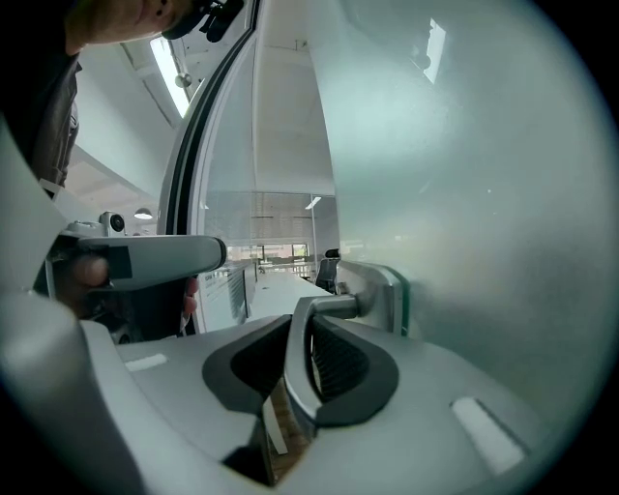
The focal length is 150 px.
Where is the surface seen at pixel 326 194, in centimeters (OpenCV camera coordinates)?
(47.5, -117.8, 328.9)

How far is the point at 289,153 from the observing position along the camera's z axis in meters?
2.984

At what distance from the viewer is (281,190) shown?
3073mm

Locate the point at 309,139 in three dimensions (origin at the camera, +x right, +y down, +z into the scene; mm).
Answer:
(95, -2519, 3047)

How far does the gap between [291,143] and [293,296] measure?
3.309m

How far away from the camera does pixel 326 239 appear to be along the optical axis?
3365 millimetres

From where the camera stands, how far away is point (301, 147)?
3.030 m

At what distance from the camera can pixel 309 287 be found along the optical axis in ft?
4.457

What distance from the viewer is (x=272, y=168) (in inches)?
116.49

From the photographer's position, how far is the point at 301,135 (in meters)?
2.945

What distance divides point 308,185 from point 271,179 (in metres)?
0.830

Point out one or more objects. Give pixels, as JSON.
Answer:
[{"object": "metal plate", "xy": [387, 289]}]

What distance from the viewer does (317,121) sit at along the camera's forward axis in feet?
8.226
